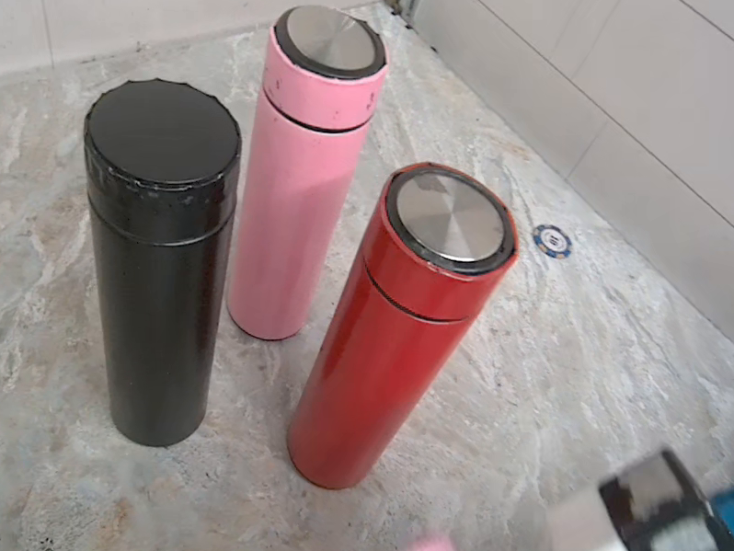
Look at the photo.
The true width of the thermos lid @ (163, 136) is 5.7 centimeters.
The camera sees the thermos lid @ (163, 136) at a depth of 24.6 centimeters.
